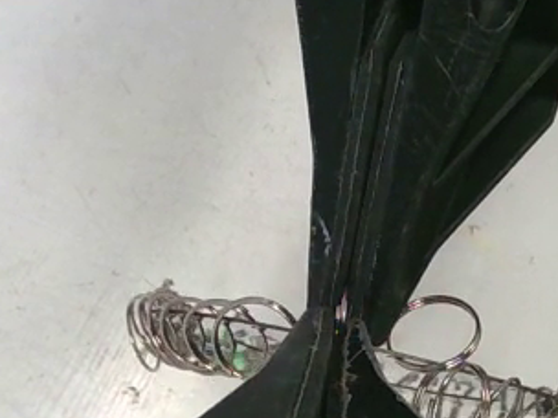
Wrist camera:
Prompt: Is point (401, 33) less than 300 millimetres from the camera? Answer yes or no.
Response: yes

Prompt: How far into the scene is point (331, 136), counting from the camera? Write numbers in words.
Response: one hundred forty-eight millimetres

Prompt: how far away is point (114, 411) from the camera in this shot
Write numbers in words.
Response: four hundred seventy-six millimetres

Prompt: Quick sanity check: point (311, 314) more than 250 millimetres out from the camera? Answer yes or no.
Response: no

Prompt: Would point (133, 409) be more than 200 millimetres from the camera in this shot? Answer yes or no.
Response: yes

